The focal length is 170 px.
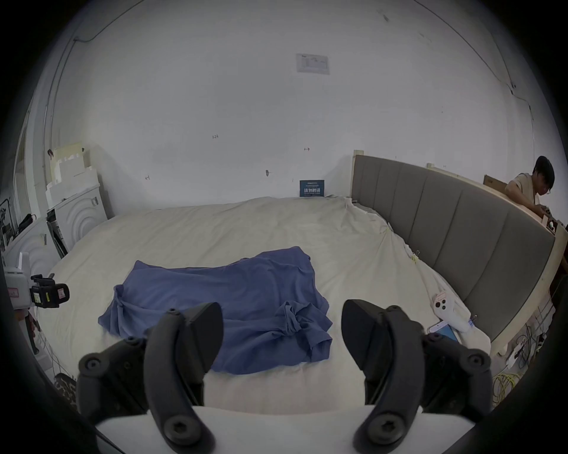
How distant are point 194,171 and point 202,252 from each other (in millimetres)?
766

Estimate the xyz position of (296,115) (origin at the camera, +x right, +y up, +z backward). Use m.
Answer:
(0.079, 0.734, -0.939)

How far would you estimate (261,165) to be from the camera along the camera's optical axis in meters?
1.075

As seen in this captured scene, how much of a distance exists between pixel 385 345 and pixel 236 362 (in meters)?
0.313

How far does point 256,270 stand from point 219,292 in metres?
0.118

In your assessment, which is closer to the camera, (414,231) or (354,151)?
(414,231)

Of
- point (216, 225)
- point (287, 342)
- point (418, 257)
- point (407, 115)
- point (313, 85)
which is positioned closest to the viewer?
point (287, 342)

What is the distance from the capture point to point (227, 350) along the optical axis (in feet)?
0.859

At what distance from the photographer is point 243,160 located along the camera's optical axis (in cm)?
105.1

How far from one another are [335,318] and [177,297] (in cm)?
40.8

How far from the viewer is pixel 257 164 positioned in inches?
42.19

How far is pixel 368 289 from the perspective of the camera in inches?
15.24

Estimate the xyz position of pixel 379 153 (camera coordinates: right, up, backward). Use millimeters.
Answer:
(721, 565, -1069)

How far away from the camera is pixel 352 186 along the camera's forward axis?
3.436 feet

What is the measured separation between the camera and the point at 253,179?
3.653 feet

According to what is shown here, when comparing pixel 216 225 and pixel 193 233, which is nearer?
pixel 193 233

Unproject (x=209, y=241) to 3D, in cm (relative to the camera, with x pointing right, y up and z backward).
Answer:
(-30.1, -5.5, -63.5)

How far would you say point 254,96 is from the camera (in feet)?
2.817

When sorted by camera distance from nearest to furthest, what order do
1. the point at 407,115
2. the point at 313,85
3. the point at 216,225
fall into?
the point at 216,225 → the point at 313,85 → the point at 407,115

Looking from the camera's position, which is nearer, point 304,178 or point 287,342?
point 287,342

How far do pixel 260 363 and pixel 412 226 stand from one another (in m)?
0.636

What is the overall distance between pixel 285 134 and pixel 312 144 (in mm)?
196

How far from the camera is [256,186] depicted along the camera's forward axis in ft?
3.729
